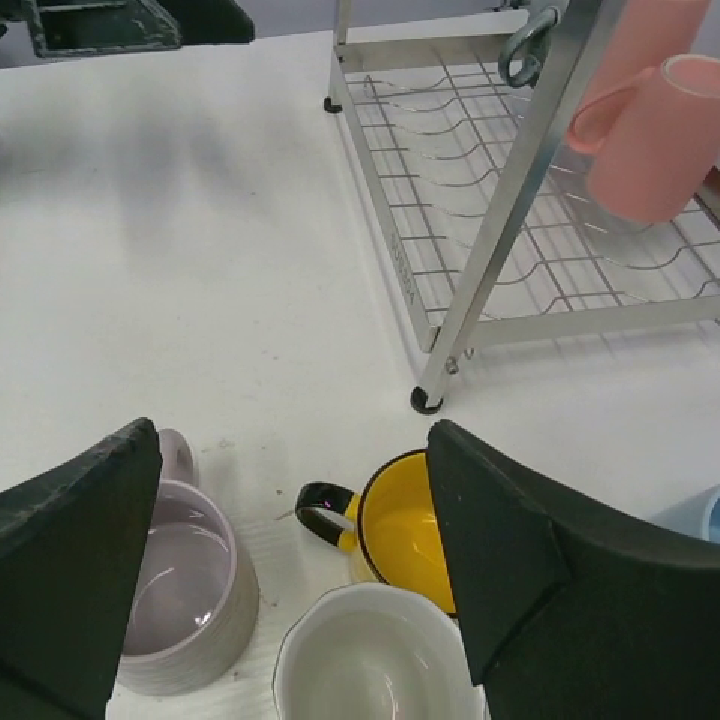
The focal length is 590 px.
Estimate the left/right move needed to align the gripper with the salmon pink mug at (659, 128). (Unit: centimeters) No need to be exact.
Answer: right by 26
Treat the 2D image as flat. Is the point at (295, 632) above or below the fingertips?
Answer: Below
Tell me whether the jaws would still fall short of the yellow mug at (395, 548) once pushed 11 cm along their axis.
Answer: No
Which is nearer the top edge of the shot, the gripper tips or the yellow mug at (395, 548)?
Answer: The gripper tips
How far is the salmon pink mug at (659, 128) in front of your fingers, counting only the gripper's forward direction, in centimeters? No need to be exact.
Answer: 32
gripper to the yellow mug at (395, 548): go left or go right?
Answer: right
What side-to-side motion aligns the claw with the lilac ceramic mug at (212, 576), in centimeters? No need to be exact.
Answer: left by 5
